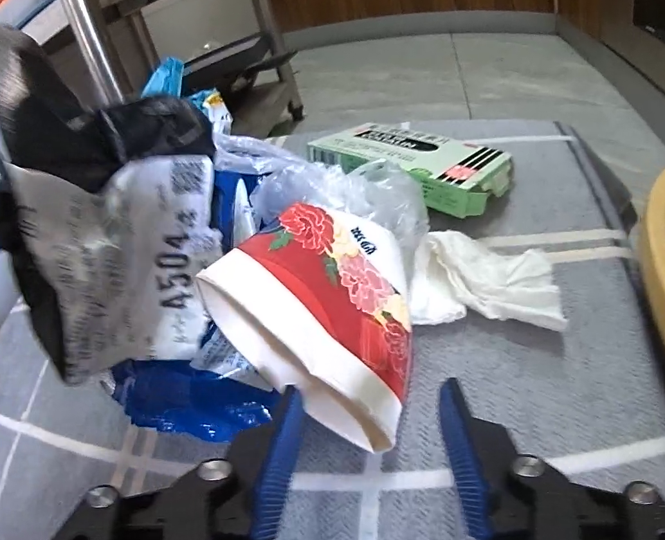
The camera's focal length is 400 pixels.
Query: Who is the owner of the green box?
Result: The photo does not show who owns the green box, so this cannot be determined.
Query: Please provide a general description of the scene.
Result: A pile of discarded packaging rests on a grey surface with pale stripes, including a crushed flowered cup, plastic wrappers, a clear bag, a green box and a white tissue. The two jaws of a gripper reach in from the bottom of the view. A grey tiled floor is visible in the background.
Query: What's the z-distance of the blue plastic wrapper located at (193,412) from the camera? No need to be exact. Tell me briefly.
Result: Approximately 14 cm.
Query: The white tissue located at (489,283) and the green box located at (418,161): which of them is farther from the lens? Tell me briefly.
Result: Looks like the green box.
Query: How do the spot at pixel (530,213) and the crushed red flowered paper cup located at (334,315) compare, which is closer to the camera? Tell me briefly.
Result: It's the crushed red flowered paper cup located at (334,315).
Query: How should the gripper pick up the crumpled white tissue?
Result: It should pinch a raised fold gently and lift slowly, as the thin material may tear.
